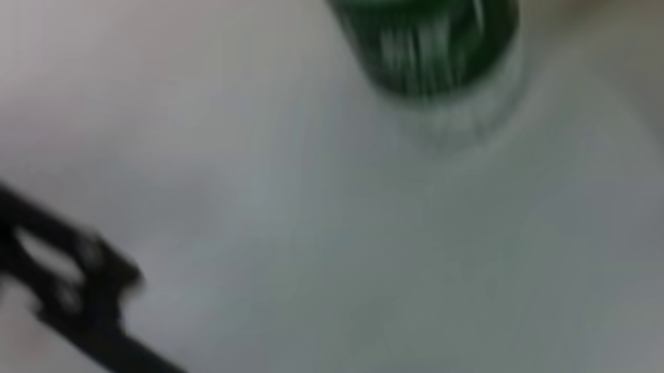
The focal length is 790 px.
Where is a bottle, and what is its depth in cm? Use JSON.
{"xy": [438, 47], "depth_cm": 24.9}
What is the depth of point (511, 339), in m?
0.265
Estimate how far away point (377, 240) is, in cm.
28.9
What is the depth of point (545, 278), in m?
0.268
